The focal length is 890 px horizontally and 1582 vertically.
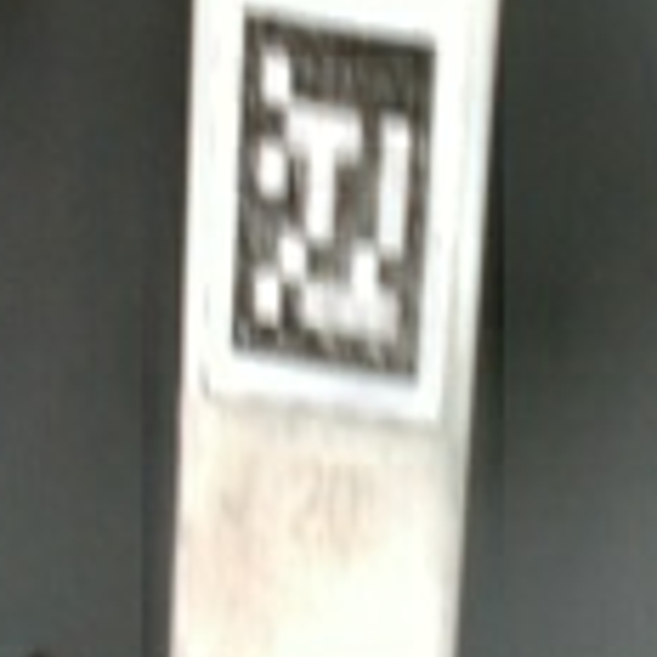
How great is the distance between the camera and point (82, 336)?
0.13 m

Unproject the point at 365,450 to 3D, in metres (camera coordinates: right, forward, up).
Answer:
(0.004, 0.094, -0.007)

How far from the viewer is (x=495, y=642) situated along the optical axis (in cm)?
13.1

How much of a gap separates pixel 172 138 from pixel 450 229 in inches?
1.83

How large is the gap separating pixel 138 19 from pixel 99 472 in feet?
0.12

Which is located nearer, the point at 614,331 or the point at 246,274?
the point at 246,274

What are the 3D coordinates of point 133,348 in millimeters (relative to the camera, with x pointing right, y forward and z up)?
(-27, 126, -2)

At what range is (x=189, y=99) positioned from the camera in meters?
0.12

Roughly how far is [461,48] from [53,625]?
3.06 inches

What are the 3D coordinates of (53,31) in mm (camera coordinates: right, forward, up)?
(-36, 120, 22)

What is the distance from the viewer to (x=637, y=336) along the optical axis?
12.6 centimetres

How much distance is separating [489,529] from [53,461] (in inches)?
2.44

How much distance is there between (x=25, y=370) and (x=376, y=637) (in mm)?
58

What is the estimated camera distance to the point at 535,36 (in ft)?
0.40

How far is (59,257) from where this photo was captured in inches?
4.90

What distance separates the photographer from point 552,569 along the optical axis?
0.13 meters

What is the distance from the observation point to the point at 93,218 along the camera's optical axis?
124mm

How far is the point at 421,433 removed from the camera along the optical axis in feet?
0.31

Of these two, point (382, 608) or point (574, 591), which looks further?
point (574, 591)

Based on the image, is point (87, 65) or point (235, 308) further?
point (87, 65)
